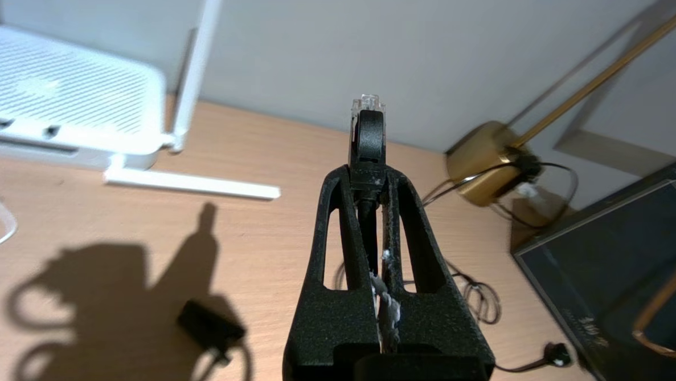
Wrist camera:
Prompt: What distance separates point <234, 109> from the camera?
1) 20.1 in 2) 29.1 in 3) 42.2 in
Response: 1

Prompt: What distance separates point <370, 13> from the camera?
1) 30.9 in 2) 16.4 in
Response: 2

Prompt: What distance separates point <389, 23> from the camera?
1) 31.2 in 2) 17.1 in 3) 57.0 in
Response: 2

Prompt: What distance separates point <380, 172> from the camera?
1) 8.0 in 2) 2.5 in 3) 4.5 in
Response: 3

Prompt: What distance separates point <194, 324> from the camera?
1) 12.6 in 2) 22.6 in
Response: 1

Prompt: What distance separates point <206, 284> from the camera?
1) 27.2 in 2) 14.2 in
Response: 2

